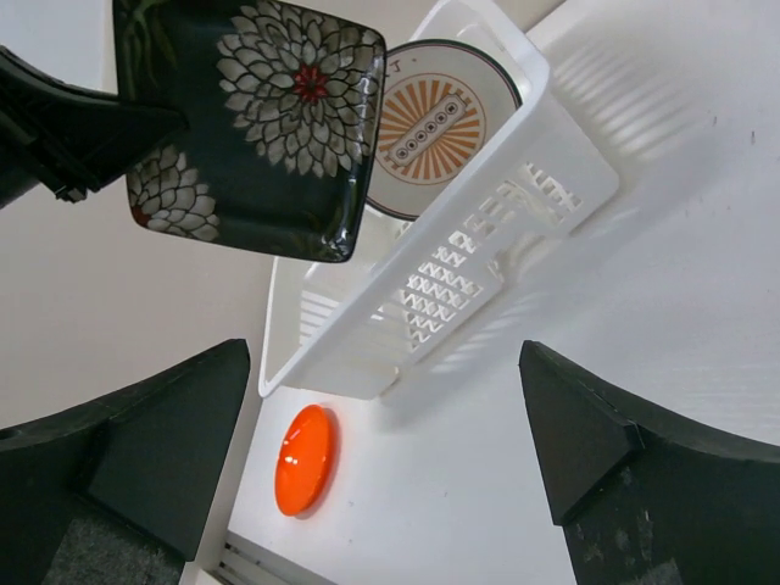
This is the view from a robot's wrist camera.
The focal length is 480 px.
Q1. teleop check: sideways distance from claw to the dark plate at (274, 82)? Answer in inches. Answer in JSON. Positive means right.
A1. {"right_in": -3.5}

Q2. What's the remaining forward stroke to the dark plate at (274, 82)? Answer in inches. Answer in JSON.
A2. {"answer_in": 10.4}

